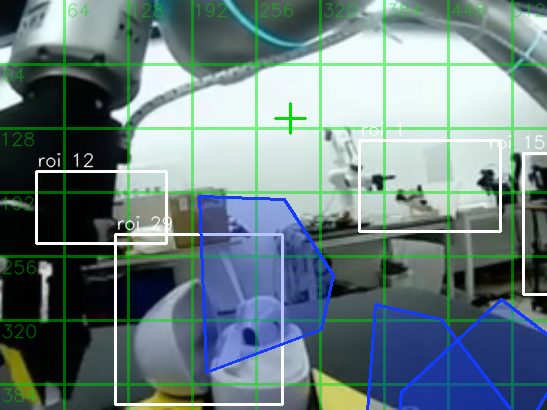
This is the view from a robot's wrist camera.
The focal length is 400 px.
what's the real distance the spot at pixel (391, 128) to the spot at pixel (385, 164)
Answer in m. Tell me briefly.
About 0.32 m, straight-line.
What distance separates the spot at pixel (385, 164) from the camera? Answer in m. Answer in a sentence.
Its depth is about 3.22 m.
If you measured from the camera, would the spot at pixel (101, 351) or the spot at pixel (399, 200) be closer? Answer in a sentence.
That's the spot at pixel (101, 351).
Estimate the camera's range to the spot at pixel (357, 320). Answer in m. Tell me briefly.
Roughly 0.56 m from the viewpoint.
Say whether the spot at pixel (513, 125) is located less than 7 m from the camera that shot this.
Yes.
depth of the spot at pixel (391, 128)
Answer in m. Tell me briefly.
About 3.25 m.
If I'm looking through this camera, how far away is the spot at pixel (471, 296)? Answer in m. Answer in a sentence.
The camera is 2.75 m from the spot at pixel (471, 296).
